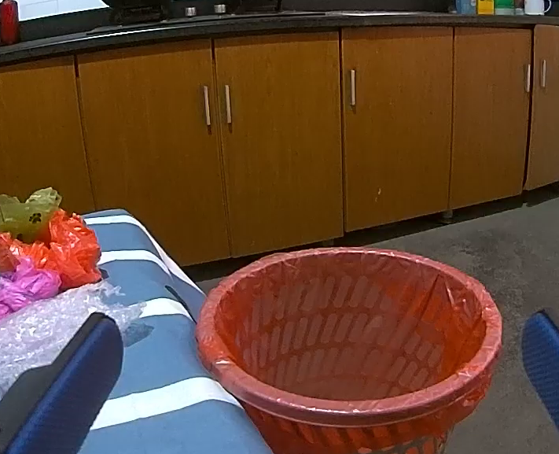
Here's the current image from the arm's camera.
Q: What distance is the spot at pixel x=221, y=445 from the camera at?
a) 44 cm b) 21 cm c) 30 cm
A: c
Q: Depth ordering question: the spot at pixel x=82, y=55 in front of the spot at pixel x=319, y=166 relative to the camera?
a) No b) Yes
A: b
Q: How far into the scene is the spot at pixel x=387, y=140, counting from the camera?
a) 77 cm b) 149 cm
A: b
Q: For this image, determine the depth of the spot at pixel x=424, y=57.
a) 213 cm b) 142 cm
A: b
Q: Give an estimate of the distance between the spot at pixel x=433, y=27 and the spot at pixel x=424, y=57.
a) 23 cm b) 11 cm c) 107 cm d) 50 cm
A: b
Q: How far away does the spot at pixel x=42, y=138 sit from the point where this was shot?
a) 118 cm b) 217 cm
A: a
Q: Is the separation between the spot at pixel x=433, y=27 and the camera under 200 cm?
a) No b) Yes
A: b
